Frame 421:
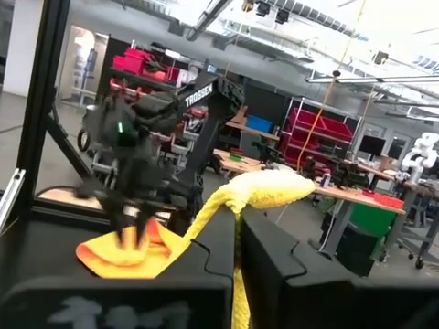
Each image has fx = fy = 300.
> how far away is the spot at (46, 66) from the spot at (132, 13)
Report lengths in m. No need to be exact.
5.0 m
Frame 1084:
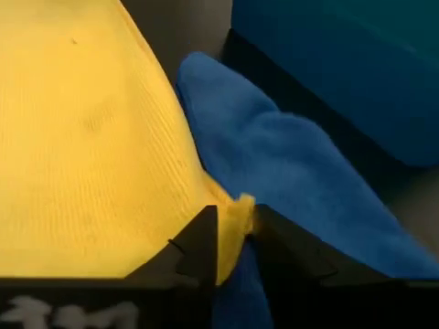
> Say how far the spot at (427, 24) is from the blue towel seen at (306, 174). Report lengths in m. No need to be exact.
0.3 m
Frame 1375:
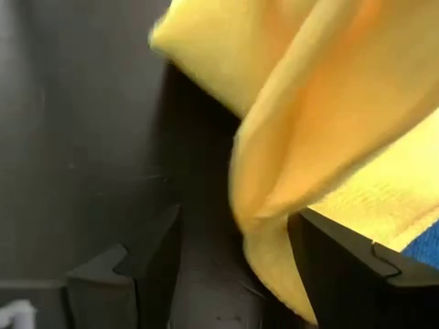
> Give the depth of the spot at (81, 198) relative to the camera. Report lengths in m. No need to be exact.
0.1 m
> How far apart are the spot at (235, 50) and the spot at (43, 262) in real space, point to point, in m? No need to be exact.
0.1 m
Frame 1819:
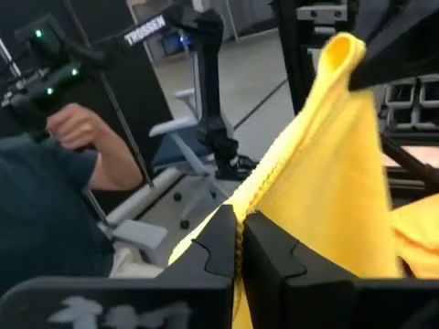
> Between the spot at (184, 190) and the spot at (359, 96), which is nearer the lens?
The spot at (359, 96)
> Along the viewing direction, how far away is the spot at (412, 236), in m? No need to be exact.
0.5 m
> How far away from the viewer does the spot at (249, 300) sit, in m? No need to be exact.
0.1 m
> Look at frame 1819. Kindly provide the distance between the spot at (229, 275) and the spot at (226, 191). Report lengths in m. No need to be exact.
2.1 m
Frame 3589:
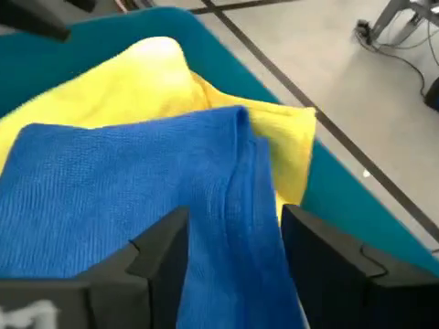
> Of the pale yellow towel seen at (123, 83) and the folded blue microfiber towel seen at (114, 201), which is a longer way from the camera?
The pale yellow towel
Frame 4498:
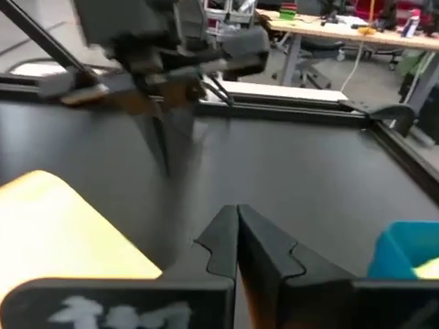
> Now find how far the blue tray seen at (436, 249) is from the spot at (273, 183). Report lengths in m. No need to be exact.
0.2 m
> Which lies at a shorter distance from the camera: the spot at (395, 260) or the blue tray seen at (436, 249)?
The spot at (395, 260)
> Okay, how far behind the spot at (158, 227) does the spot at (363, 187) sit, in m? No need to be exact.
0.1 m
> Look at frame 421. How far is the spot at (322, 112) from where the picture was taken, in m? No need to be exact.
4.7 m
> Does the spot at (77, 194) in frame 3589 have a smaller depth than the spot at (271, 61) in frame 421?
Yes
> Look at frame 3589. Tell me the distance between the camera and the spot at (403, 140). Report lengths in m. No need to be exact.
1.7 m
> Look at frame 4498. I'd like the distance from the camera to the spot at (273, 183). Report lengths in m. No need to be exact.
0.4 m
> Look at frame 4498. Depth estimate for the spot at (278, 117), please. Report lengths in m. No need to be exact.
0.6 m
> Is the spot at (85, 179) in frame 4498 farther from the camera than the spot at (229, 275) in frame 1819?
Yes
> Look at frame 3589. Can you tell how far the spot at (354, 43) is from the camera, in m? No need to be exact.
2.2 m
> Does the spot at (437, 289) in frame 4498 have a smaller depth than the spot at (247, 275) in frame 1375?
Yes
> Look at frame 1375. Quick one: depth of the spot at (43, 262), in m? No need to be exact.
0.1 m
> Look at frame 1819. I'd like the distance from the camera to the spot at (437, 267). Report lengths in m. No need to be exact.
0.4 m
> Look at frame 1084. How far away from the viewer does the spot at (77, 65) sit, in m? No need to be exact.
0.2 m
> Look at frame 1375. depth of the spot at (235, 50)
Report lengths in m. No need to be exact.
0.1 m
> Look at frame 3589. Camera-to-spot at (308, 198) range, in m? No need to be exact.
0.2 m
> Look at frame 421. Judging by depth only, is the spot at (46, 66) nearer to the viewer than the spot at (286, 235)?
No
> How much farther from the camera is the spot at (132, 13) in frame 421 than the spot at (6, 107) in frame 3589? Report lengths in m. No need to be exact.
4.7 m
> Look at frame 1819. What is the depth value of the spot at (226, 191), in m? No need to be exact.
2.1 m
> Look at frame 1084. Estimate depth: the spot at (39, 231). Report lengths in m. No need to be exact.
0.1 m
